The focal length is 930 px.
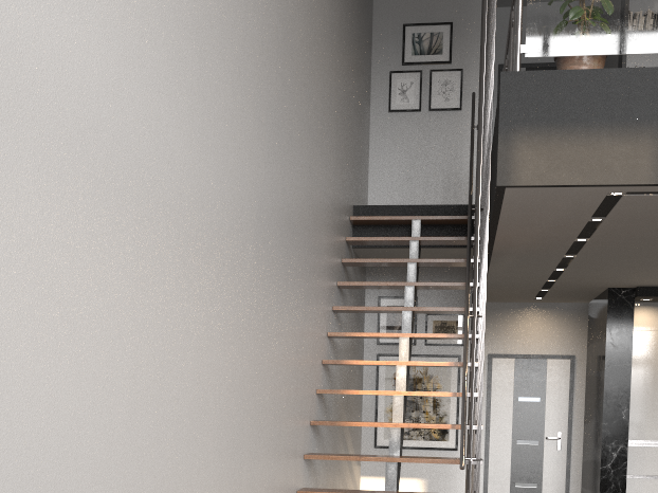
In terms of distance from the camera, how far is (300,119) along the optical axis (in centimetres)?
601

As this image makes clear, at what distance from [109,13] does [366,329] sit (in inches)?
282

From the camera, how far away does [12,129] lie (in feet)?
7.26

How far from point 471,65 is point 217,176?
21.5 ft

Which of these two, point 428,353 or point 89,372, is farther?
point 428,353

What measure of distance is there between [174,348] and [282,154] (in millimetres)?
2273

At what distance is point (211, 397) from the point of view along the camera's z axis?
12.5 feet

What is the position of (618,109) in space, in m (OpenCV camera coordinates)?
(1.52, -0.69, 5.16)

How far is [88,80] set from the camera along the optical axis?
8.78 ft

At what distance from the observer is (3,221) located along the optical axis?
2142 millimetres

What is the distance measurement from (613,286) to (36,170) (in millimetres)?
7711

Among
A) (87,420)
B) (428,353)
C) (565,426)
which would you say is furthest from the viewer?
(565,426)

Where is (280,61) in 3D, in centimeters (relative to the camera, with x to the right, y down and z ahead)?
(-26, -97, 539)

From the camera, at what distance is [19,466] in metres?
2.13

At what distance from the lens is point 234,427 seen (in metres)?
4.19

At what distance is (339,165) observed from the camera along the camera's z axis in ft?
25.5

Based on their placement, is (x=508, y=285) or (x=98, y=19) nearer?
(x=98, y=19)

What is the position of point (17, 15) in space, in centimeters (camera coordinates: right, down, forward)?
(-71, -51, 228)

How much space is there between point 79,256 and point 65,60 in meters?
0.49

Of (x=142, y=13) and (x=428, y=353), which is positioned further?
(x=428, y=353)

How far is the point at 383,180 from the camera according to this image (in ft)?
32.9

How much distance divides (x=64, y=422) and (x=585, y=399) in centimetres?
893

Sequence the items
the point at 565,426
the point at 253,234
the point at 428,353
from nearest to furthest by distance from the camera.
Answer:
the point at 253,234 < the point at 428,353 < the point at 565,426
